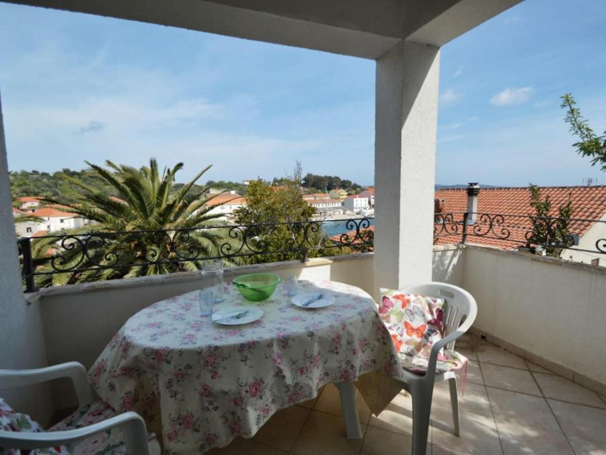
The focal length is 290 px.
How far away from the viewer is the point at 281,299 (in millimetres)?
1647

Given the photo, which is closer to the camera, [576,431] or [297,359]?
[297,359]

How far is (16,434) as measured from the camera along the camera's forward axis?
2.29ft

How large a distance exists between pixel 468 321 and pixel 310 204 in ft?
9.97

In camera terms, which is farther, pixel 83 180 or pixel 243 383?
pixel 83 180

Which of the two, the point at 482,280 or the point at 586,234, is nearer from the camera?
the point at 482,280

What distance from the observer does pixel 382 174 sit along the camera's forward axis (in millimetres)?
2217

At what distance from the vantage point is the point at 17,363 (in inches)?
58.5

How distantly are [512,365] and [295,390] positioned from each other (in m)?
2.01

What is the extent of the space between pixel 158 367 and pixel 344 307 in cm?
88

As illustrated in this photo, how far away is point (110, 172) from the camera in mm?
4176

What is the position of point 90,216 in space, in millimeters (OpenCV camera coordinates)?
(-3148, -158, 4328)

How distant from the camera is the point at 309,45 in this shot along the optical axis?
6.59 feet

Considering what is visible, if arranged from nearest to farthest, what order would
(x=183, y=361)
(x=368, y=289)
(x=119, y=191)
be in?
(x=183, y=361) < (x=368, y=289) < (x=119, y=191)

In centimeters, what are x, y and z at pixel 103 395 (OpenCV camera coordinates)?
(-80, 67, 117)

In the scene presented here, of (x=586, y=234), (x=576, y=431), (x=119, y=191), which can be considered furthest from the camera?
(x=586, y=234)

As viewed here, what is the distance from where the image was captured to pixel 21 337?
1533 millimetres

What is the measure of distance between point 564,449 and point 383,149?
2.06 m

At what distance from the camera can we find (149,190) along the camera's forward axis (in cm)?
449

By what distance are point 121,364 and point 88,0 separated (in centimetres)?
178

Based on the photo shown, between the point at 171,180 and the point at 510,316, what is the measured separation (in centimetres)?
484

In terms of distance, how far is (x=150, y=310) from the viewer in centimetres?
152

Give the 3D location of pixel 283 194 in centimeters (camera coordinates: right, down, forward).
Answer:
(-30, -52, 448)
